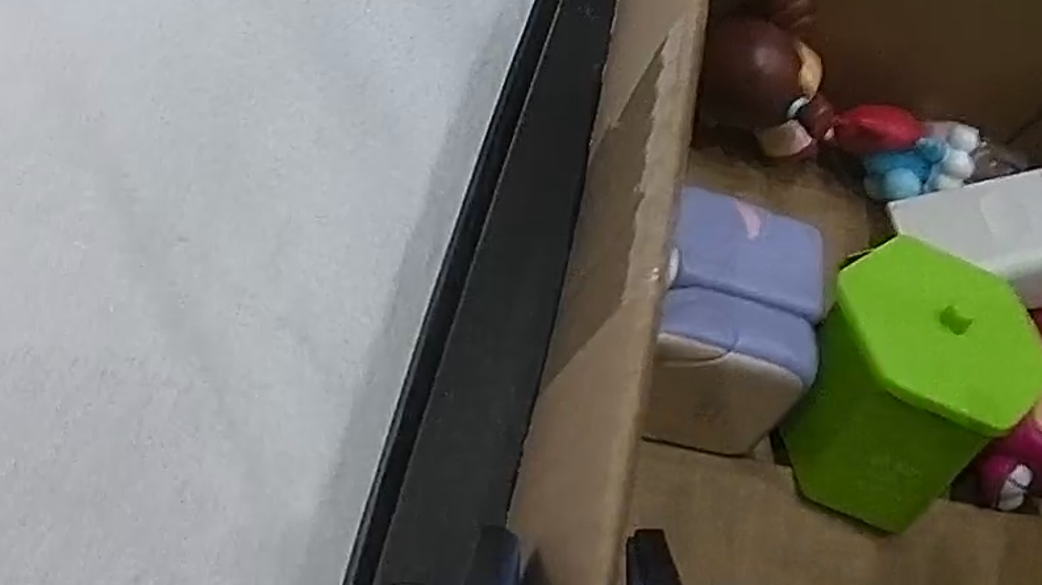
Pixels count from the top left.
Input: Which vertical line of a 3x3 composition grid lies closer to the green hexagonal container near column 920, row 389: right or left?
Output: right
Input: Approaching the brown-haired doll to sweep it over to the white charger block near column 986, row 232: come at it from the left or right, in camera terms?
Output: left
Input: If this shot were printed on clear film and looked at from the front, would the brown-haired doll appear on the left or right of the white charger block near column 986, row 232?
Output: left
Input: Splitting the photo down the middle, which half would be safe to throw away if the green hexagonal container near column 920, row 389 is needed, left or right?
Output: left
